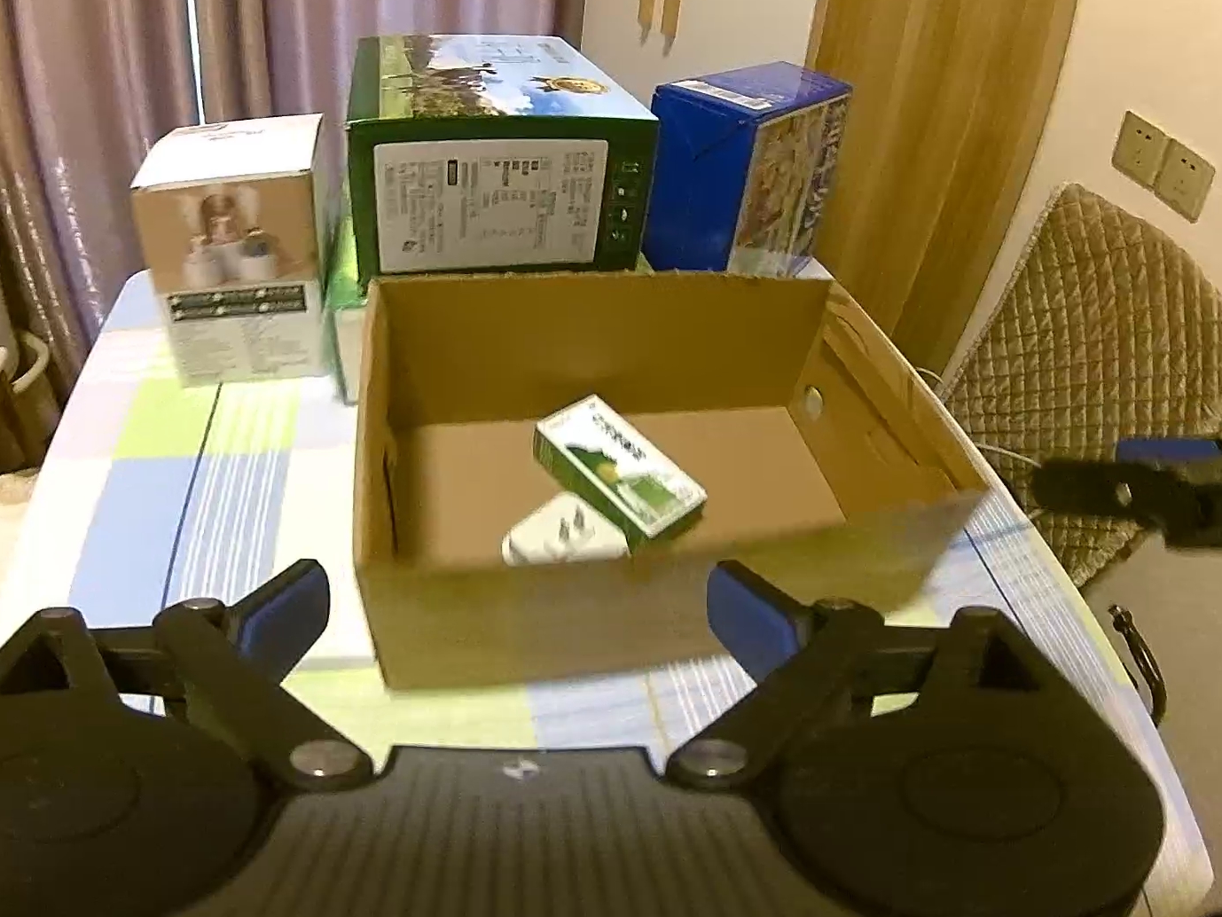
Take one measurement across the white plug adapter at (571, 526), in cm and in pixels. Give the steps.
Actual size ≈ 6.4 cm
Edge pixels: (508, 532), (611, 523)
Size in the image = sqrt((611 - 508)^2 + (532 - 523)^2) = 103 px
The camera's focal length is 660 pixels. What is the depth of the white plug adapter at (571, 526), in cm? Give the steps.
Distance = focal length * actual size / size in the image = 660 * 6.4 / 103 = 41.0 cm
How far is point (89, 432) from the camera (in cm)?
45.9
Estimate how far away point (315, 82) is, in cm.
124.3
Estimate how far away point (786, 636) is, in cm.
10.3
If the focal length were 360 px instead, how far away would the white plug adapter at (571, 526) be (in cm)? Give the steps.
Distance = focal length * actual size / size in the image = 360 * 6.4 / 103 = 22.4 cm
